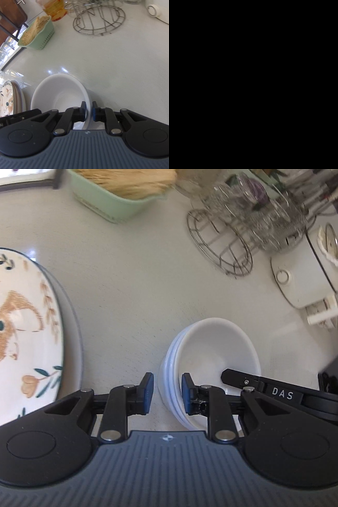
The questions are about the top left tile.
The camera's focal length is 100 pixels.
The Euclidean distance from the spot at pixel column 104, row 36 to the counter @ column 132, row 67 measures 11.0 cm.
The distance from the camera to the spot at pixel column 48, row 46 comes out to 28.9 cm.
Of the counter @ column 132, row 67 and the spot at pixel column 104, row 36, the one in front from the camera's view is the counter @ column 132, row 67.
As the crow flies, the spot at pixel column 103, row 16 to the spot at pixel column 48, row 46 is 20.4 cm.
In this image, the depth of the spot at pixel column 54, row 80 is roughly 15.2 cm.
